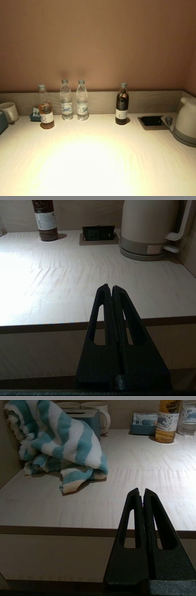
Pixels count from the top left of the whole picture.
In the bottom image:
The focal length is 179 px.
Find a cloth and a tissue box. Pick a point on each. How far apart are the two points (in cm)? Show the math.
Cloth: at (58, 446), depth ~ 38.4 cm
Tissue box: at (86, 417), depth ~ 47.5 cm
Gap in the image plane ~ 11.4 cm
Depth gap = 47.5 - 38.4 = 9.1 cm
Total distance = sqrt(gap in the image plane**2 + depth gap**2) = sqrt(11.4**2 + 9.1**2) = 14.6 cm
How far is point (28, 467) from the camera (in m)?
0.419
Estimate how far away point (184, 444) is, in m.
0.589
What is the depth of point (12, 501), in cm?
33.3
